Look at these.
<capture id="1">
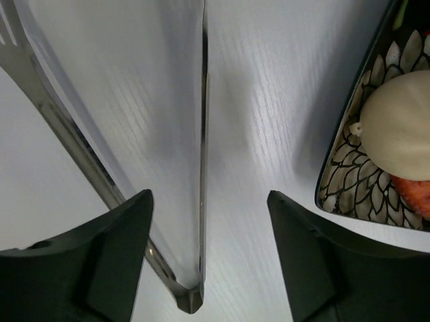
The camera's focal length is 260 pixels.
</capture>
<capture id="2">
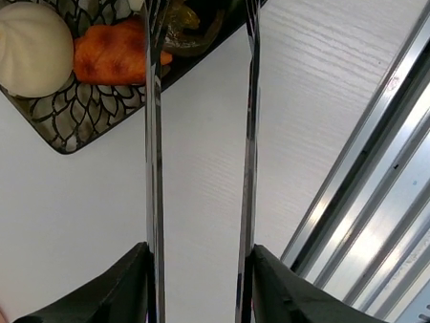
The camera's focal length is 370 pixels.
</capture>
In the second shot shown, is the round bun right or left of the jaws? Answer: Left
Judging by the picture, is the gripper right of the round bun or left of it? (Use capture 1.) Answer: Left
